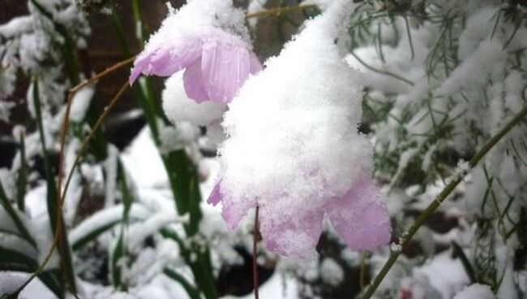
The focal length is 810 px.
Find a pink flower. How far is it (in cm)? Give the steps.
Position in the image: (306, 224)
Endpoints: (225, 221), (389, 219)
Apparent size = √((389 − 225)² + (221 − 219)²) = 164 px
Actual size ≈ 5.5 cm
Distance from the camera = focal length × actual size ÷ apparent size = 810 × 5.5 ÷ 164 = 27.2 cm
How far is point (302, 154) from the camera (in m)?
0.272
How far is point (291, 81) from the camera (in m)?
0.283
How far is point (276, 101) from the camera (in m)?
0.280
